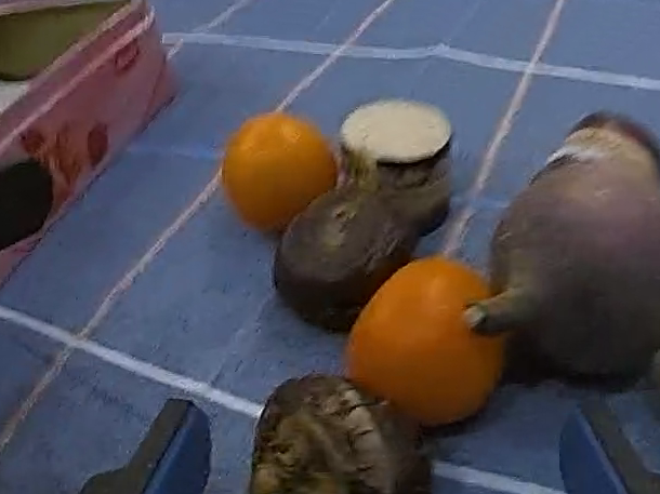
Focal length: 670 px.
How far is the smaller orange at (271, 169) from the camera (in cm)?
20.0
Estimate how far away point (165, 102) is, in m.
0.28
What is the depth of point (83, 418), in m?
0.16
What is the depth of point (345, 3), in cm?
34.2
